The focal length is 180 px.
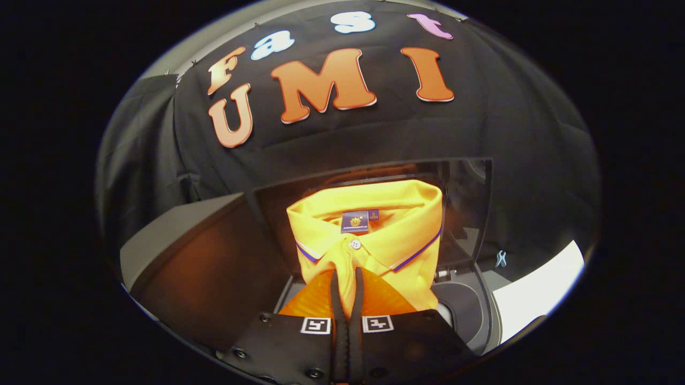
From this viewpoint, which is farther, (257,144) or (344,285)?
(257,144)

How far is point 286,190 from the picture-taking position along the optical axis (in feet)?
0.843

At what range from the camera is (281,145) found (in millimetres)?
648

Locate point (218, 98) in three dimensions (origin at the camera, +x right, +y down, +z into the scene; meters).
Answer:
(-0.669, -0.605, 0.567)

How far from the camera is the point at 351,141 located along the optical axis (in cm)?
60.7

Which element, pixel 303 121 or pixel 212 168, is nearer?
pixel 303 121

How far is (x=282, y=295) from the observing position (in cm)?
27.3

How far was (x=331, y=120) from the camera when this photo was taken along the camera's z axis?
0.578m

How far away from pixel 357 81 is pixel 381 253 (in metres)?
0.649

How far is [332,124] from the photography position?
0.586 meters

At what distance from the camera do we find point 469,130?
50.8cm

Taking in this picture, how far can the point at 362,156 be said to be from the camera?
2.060ft

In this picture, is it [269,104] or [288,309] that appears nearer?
[288,309]

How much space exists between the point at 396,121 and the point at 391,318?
63.8 cm

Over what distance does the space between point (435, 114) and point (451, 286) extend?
0.619m

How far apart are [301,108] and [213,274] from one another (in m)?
0.652

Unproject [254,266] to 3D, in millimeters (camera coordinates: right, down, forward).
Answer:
(-172, 142, 272)
